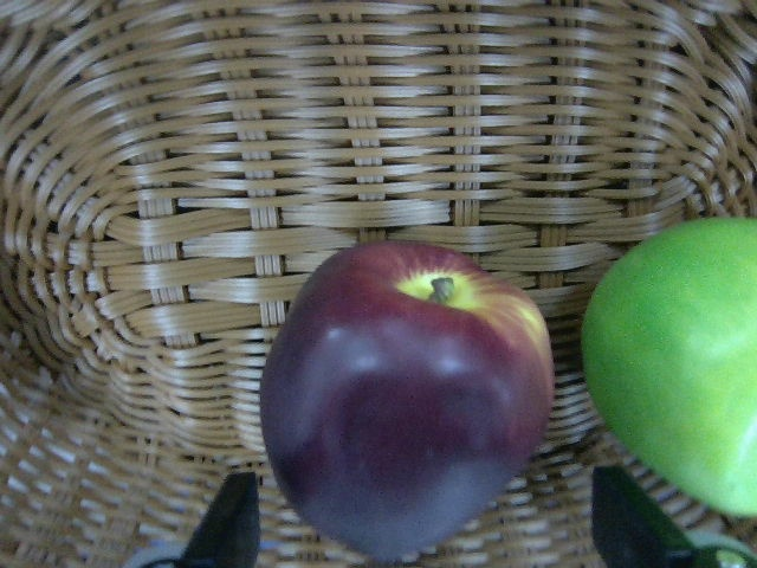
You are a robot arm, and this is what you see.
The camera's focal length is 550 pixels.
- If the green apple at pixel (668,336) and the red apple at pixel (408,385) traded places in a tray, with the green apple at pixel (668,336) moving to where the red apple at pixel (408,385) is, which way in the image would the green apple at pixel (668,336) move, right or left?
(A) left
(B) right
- (A)
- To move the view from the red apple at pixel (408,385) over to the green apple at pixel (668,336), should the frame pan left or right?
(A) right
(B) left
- (A)
